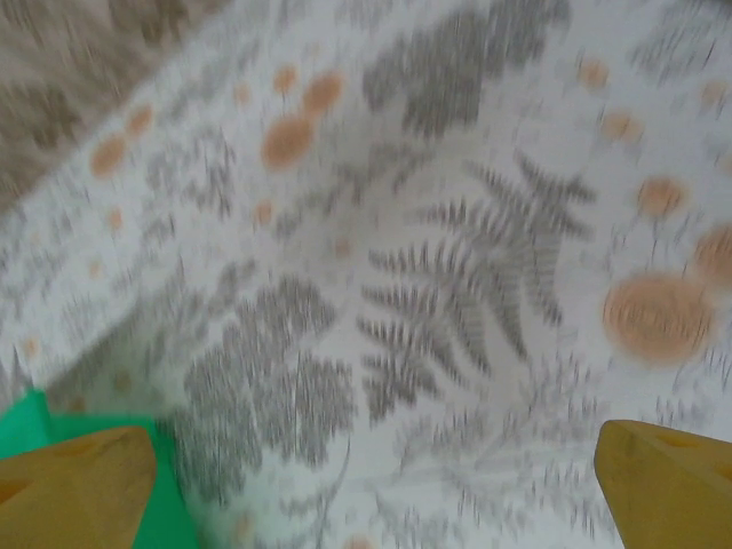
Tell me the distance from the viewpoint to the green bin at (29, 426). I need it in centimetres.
20.4 cm
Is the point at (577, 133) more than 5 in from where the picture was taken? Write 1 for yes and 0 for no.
1
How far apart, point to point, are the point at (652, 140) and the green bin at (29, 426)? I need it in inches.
12.8 in
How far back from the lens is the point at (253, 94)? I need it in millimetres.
331 mm
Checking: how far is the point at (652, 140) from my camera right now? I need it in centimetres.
21.4 cm
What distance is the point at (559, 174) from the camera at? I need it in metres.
0.227 m
